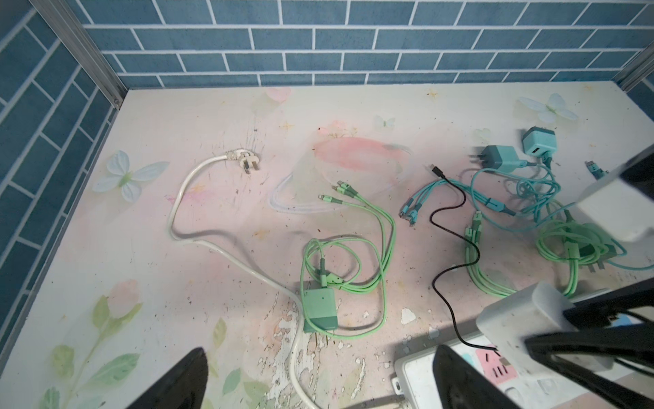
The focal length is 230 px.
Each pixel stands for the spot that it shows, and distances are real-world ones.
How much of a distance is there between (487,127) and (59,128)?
0.799 m

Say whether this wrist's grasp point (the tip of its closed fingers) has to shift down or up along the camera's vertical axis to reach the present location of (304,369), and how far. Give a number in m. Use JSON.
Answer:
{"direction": "down", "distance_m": 0.111}

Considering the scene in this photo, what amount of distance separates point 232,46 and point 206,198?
31.1 cm

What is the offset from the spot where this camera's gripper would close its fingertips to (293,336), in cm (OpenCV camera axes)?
(-3.1, 8.1, 19.4)

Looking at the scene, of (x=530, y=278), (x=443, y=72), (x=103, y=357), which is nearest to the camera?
(x=103, y=357)

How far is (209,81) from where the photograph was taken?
521 mm

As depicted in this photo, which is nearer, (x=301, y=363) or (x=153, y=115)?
(x=301, y=363)

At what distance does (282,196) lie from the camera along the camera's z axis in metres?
0.378

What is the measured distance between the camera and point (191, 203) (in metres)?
0.368

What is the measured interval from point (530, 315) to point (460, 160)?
0.335m

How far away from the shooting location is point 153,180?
1.270 feet

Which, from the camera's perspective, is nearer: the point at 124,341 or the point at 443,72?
the point at 124,341

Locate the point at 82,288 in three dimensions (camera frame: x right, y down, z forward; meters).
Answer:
(-0.317, 0.081, 0.307)

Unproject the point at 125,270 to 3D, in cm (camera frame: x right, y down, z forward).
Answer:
(-26.8, 6.0, 31.9)

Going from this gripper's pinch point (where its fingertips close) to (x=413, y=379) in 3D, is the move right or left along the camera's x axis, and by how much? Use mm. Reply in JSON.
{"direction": "right", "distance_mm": 102}

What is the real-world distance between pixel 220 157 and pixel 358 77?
36.7cm

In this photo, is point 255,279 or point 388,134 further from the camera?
point 388,134

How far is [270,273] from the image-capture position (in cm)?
32.2

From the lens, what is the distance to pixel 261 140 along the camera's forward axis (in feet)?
1.417

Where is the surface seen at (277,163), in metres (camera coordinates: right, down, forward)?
(-0.073, -0.098, 0.408)

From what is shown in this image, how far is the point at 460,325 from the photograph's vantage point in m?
0.298

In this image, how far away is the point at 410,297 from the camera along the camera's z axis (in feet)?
1.023

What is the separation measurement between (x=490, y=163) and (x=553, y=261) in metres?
0.169

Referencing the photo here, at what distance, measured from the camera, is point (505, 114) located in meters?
0.484

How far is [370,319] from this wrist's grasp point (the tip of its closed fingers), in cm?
22.5

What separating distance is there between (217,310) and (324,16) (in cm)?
51.0

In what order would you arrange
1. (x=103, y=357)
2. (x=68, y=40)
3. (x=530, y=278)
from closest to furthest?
(x=103, y=357) < (x=530, y=278) < (x=68, y=40)
